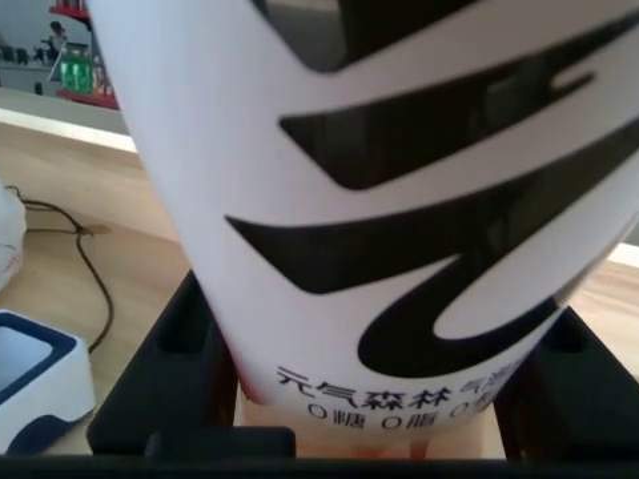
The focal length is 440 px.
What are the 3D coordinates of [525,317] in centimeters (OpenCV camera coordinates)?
(2.8, 1.1, 6.0)

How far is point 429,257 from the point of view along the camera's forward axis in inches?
1.92

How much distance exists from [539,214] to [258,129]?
31 mm

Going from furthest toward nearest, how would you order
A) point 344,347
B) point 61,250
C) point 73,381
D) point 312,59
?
point 61,250
point 73,381
point 344,347
point 312,59

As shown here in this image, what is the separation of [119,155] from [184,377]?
2.179 ft

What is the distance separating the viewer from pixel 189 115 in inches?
1.70

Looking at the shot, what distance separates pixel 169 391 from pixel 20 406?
278mm

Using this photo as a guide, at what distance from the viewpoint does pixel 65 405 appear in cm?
31.5

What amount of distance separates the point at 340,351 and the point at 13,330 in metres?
0.358

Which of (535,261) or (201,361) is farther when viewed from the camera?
(201,361)

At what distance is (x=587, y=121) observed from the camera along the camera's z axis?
0.130 feet

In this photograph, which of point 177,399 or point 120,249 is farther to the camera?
point 120,249

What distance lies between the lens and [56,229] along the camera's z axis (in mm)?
644

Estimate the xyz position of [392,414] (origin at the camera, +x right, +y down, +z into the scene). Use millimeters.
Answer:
(12, 29, 73)

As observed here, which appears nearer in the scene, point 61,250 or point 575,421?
point 575,421

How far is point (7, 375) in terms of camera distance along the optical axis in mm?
292

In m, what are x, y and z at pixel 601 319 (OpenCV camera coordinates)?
(0.311, 0.089, 0.474)

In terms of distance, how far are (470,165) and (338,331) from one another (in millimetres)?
29

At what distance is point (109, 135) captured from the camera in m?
0.557

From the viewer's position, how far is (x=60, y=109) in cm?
65.4

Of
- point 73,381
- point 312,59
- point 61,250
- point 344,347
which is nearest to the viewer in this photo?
point 312,59

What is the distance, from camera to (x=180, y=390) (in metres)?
0.074

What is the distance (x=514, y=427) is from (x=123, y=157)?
0.681 metres
